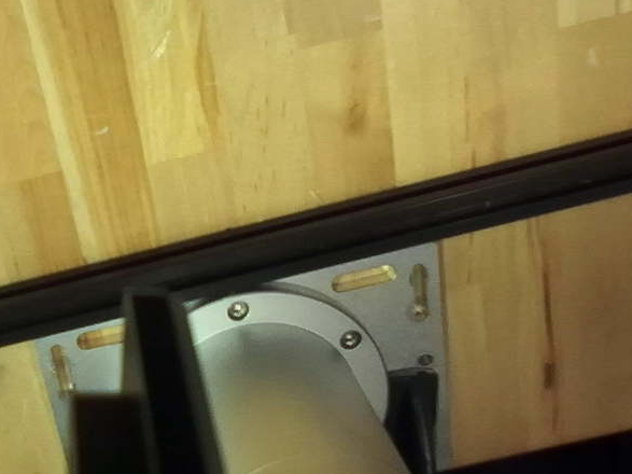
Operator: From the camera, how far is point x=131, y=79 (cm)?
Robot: 47.5 cm
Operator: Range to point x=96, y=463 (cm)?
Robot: 11.9 cm
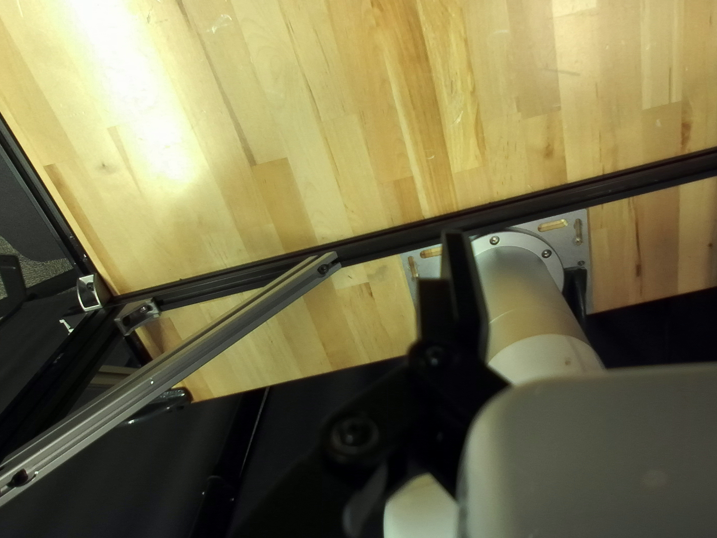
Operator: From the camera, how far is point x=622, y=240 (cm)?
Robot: 50.6 cm
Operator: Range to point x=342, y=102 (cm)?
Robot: 45.3 cm
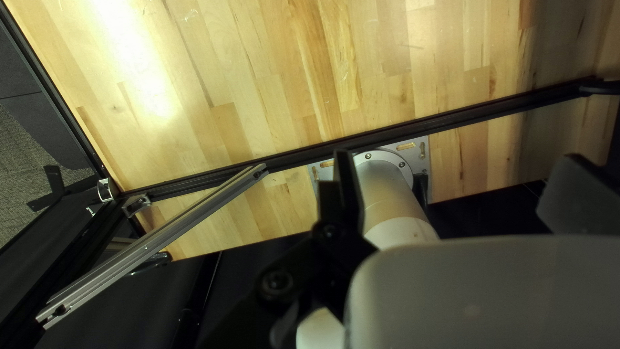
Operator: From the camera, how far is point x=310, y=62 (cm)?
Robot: 45.2 cm
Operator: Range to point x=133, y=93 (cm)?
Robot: 46.2 cm
